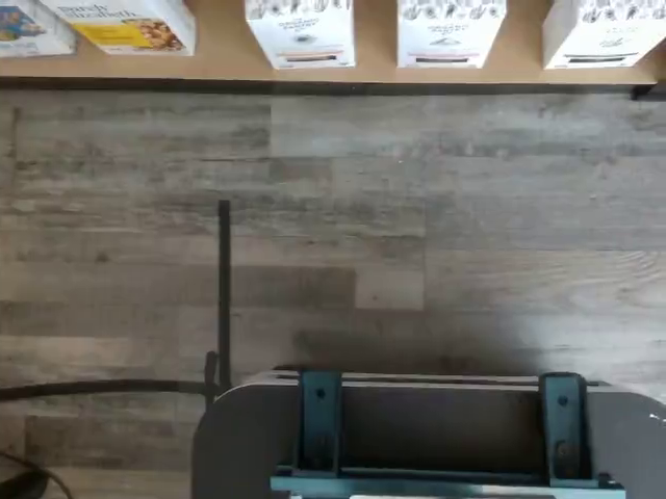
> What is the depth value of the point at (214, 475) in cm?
65.3 centimeters
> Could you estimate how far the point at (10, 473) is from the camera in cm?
100.3 centimeters
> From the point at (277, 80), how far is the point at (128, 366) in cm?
50.1 centimeters
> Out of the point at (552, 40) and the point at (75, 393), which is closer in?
the point at (552, 40)
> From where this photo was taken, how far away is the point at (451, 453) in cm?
63.6 centimeters
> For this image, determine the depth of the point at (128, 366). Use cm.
99.7 centimeters
